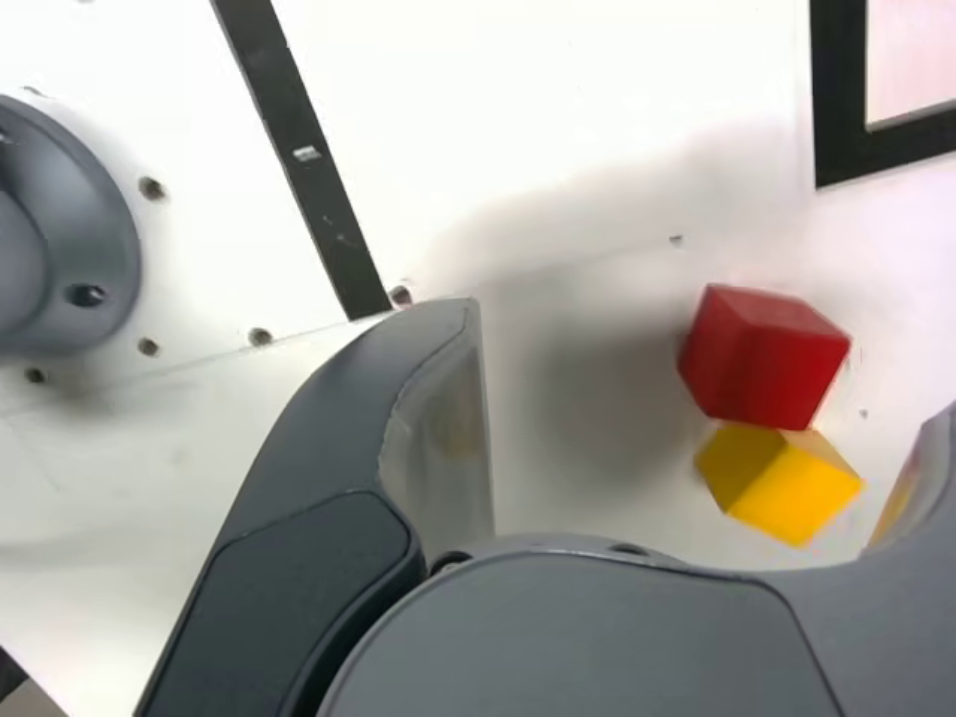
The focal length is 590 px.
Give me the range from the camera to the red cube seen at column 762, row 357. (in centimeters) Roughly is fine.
Along the camera's viewing axis, the red cube seen at column 762, row 357 is 20 cm out.

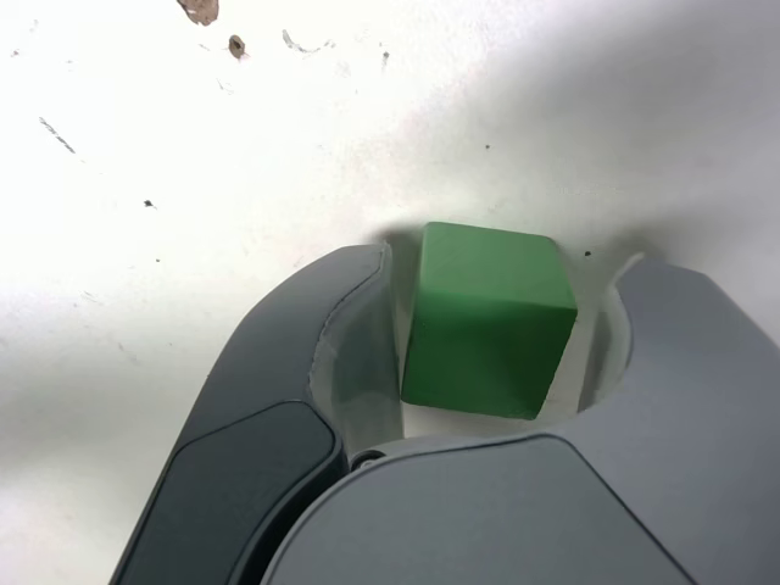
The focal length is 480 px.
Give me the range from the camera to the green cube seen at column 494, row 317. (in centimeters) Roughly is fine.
Along the camera's viewing axis, the green cube seen at column 494, row 317 is 12 cm out.

